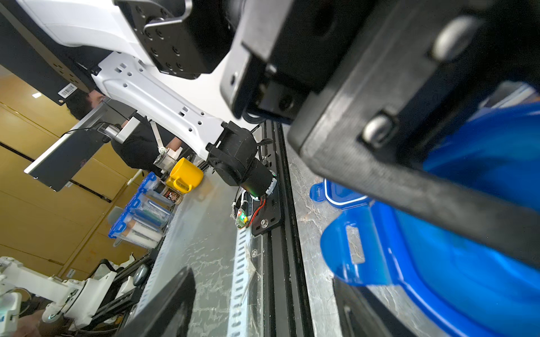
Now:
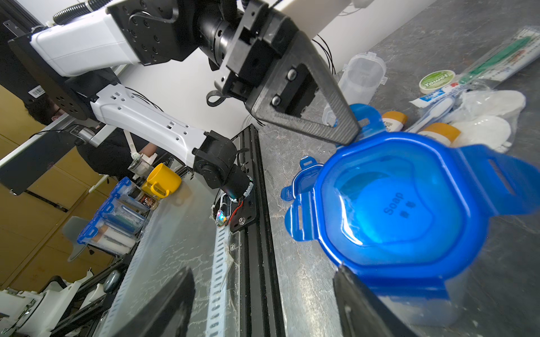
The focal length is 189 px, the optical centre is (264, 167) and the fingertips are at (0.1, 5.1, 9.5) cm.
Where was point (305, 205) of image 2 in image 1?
[364, 230]
